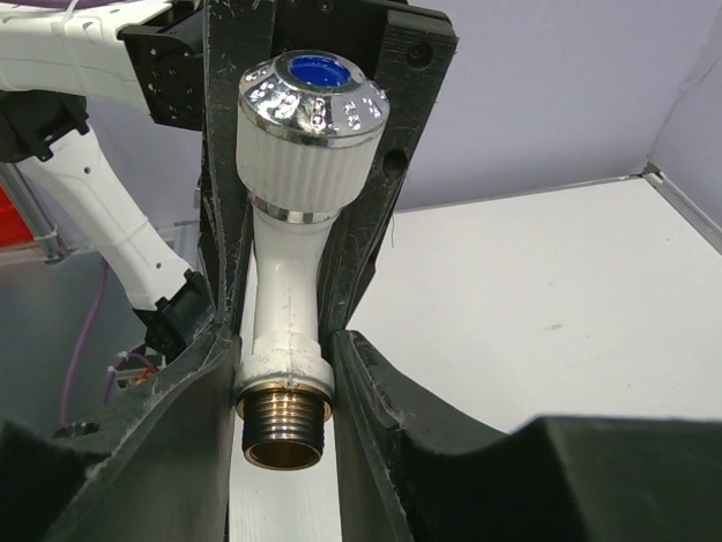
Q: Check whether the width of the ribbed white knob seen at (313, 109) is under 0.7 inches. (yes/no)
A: No.
